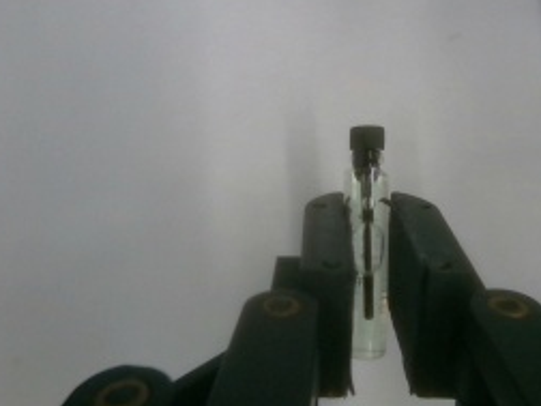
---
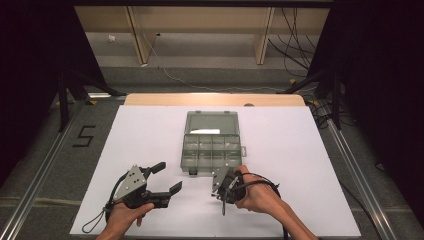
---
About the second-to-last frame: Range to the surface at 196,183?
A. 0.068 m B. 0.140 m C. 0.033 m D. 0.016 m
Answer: B
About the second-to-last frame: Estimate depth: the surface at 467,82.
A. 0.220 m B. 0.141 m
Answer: B
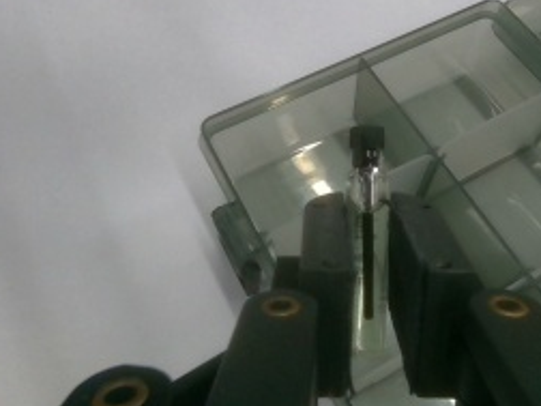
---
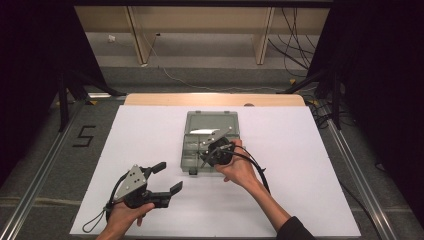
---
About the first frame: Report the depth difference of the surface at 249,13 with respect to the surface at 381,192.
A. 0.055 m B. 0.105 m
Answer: A
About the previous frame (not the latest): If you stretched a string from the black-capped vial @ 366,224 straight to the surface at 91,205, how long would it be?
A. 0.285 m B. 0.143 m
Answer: B
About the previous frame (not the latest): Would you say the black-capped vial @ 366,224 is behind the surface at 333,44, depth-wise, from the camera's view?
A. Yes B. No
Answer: B
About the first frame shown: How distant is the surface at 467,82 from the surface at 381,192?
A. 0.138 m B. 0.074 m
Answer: B
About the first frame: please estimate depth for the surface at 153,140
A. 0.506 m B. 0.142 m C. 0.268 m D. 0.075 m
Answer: B
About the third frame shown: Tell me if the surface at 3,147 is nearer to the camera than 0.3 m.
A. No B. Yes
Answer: B
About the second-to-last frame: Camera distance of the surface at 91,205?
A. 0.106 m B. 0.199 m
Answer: B
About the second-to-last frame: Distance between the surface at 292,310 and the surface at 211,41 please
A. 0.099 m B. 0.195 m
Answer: B
